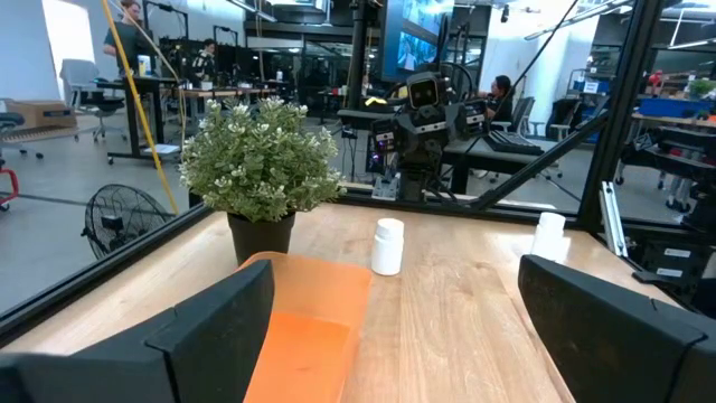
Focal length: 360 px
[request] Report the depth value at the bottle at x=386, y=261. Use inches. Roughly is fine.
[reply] 20 inches
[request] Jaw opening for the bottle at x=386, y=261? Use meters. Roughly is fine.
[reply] 0.04 meters
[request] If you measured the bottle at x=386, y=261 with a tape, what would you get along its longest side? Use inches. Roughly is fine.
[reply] 3 inches
